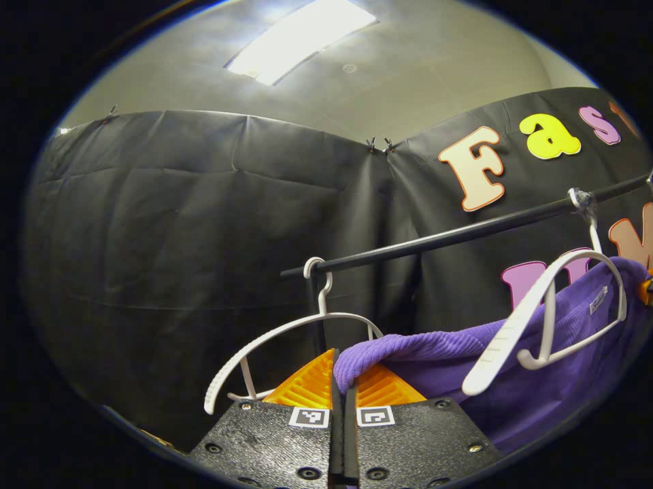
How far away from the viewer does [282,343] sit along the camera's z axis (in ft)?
1.491

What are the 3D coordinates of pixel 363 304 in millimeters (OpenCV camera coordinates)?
(102, 192, 580)

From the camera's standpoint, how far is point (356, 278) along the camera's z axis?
60.3 cm

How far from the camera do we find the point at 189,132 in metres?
0.478

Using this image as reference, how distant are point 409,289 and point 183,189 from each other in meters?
0.775

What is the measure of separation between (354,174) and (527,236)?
66.0 centimetres

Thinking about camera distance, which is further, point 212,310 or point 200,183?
point 200,183

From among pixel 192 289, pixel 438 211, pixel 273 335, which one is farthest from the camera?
pixel 438 211

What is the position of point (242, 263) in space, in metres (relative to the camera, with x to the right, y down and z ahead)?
(-0.188, 0.047, 0.458)

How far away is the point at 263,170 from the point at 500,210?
0.736 meters

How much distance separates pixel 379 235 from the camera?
0.722 metres

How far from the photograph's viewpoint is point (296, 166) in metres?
0.641

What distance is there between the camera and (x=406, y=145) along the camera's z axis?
0.904m

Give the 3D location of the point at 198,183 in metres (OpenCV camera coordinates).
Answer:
(-0.320, -0.171, 0.456)

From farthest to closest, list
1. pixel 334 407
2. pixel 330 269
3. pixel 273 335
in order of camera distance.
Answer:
pixel 330 269, pixel 273 335, pixel 334 407

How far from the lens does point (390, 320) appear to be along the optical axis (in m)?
0.633

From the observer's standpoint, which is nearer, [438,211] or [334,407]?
[334,407]

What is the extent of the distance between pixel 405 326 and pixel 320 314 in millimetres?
526

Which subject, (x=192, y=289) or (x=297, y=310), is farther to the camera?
(x=297, y=310)

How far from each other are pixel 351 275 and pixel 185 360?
496mm

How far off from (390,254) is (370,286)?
407 millimetres

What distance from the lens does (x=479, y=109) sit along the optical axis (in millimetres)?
563

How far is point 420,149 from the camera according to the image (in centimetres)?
83.2
